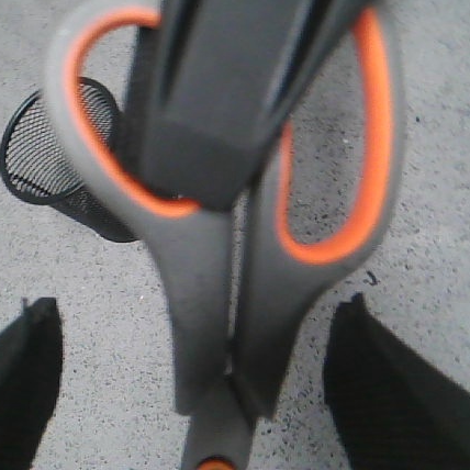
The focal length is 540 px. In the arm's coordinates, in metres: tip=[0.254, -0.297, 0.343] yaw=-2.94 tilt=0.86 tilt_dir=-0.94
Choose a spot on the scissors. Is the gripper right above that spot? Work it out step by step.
Scissors: pixel (230, 377)
Spot straight below the gripper: (195, 338)
Offset right in the picture: about 0.003 m
Offset up in the picture: about -0.008 m
Picture right, in the arm's axes = (cos(yaw), sin(yaw)) = (cos(-2.94), sin(-2.94)) = (-0.980, -0.200)
Picture up, in the arm's axes = (-sin(yaw), cos(yaw)) = (0.200, -0.980)
Move = offset right * picture right + offset up * picture up = 0.003 * (-0.980, -0.200) + (-0.008) * (0.200, -0.980) = (-0.005, 0.007) m
New position = tip + move = (0.254, -0.297) + (-0.005, 0.007) = (0.249, -0.290) m
Distance to move = sqrt((-0.005)^2 + 0.007^2) = 0.009 m
Lined up (within 0.02 m)? 0.009 < 0.02, so yes
